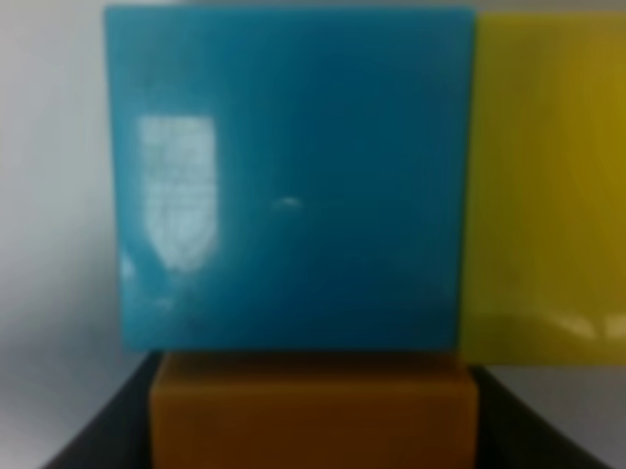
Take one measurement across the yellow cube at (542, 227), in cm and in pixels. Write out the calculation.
True size ≈ 4.2 cm
Opposite edges: (542, 14), (542, 364)
Size in pixels = 364 − 14 = 350 px
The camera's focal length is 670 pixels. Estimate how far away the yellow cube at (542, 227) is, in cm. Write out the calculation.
Depth = focal length × true size / size in pixels = 670 × 4.2 / 350 = 8.0 cm
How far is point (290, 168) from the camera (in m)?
0.08
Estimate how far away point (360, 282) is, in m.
0.08
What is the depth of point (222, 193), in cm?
8.2
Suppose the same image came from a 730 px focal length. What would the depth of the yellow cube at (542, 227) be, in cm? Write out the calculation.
Depth = focal length × true size / size in pixels = 730 × 4.2 / 350 = 8.8 cm
